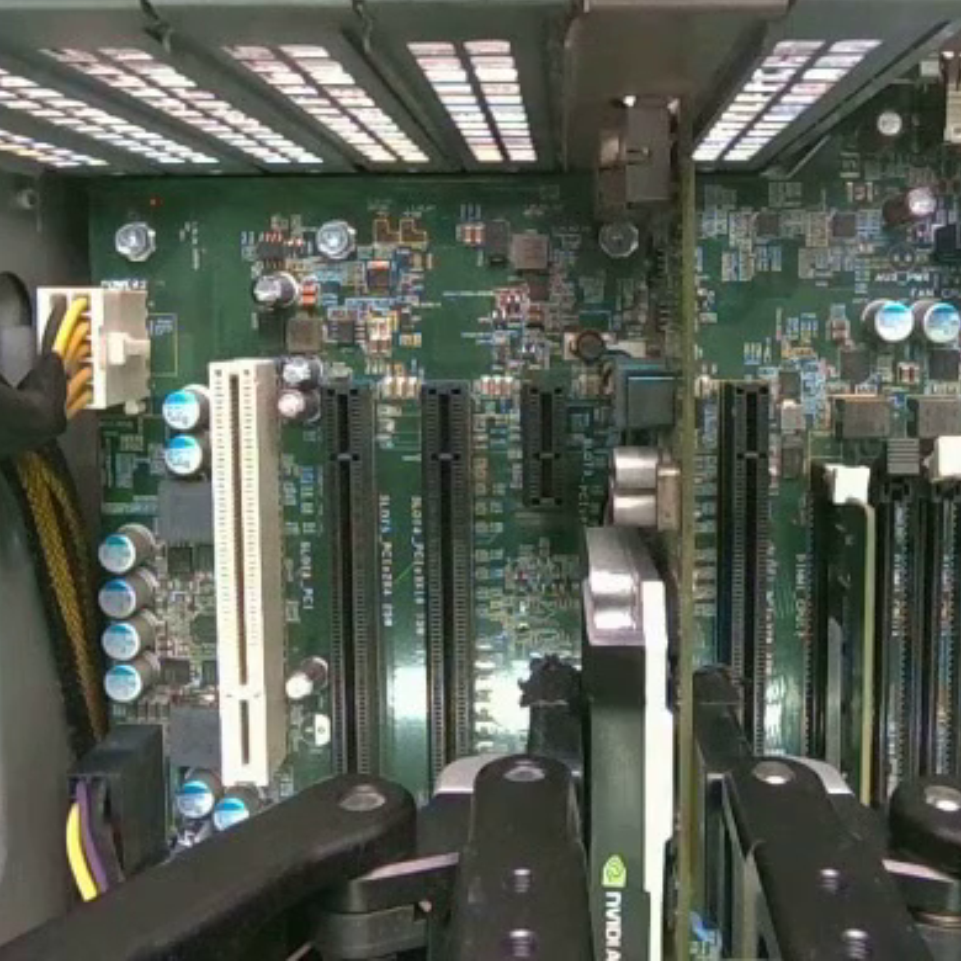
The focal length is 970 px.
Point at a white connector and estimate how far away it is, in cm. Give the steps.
Location: (117, 309)
Edge pixels: (93, 287), (93, 407)
Span in pixels = 407 - 287 = 120 px
Actual span ≈ 2.3 cm
Depth = focal length * actual span / span in pixels = 970 * 2.3 / 120 = 18.6 cm
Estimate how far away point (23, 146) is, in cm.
16.3
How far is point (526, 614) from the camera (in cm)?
20.7
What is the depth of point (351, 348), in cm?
20.4
